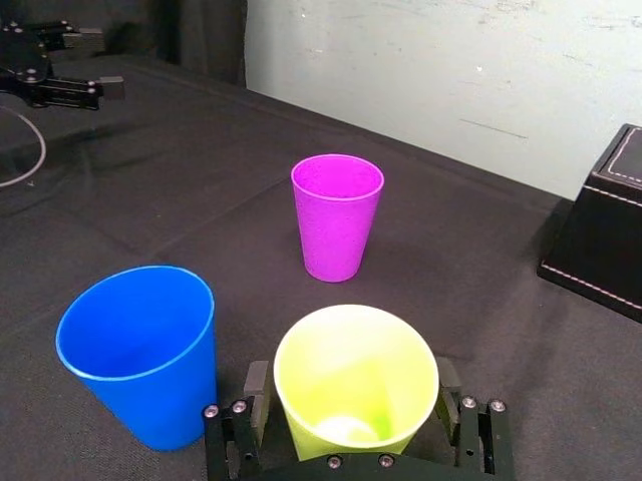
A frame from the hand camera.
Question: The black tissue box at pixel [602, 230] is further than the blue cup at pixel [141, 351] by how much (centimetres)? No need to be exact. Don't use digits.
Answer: Six centimetres.

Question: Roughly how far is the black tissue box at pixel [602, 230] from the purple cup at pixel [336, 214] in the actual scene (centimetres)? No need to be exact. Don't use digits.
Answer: Nineteen centimetres.

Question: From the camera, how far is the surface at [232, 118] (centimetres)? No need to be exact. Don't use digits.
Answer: Fifty-five centimetres.

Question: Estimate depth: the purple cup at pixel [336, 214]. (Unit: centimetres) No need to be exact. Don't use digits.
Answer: Twenty-six centimetres.

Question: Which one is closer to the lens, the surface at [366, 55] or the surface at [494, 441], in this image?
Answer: The surface at [494, 441].

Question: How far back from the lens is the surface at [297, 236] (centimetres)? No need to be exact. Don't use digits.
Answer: Thirty-five centimetres.

